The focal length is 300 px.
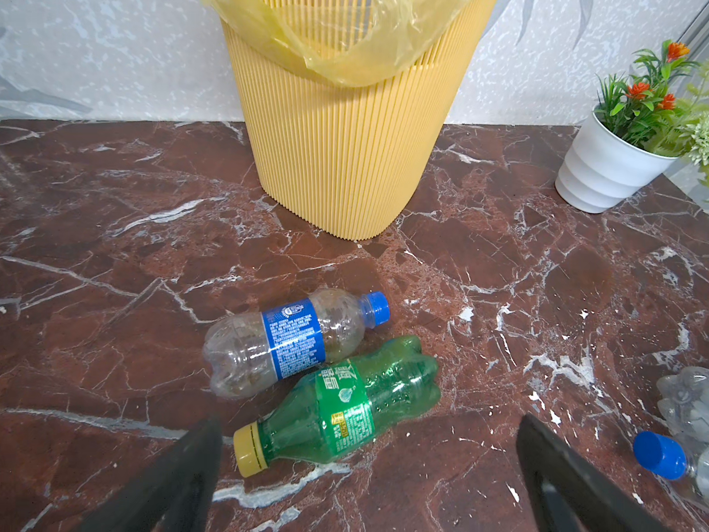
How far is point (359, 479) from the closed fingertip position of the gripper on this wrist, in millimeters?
184

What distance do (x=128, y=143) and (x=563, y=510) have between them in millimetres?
554

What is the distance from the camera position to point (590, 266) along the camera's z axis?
403mm

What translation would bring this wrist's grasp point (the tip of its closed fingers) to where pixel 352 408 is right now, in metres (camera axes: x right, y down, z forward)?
(-0.004, 0.044, 0.118)

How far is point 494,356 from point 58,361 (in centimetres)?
40.5

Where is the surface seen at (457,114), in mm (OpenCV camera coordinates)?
(207, -284, 588)

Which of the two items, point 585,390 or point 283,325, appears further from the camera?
point 585,390

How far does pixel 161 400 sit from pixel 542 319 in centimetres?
39.9

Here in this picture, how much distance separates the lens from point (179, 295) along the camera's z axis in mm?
312

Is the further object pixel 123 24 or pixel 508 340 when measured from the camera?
pixel 123 24

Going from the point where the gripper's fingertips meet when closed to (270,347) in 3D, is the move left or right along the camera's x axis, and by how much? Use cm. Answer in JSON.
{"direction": "left", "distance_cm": 6.8}

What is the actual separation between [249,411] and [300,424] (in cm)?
7.1

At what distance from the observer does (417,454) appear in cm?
25.5

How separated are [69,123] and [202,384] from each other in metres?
0.424

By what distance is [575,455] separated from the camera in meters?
0.072

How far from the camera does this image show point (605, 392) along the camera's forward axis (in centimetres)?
30.5

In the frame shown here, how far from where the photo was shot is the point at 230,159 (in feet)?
1.427

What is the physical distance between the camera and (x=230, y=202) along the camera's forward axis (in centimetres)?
39.0

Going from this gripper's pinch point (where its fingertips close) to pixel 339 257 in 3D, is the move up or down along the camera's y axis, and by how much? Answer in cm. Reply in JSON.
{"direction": "up", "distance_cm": 6.0}

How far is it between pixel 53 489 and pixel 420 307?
326 mm

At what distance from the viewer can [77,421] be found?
244 millimetres

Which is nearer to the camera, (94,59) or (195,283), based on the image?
(195,283)

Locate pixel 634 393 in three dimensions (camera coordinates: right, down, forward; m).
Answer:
(0.303, 0.129, 0.307)

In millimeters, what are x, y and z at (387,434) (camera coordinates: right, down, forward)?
(30, 138, 261)

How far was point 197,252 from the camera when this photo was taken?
1.127 ft

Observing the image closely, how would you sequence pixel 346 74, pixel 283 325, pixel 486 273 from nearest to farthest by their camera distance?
pixel 346 74 → pixel 283 325 → pixel 486 273

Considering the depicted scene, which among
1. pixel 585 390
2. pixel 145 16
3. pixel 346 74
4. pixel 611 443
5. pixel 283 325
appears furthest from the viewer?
pixel 145 16
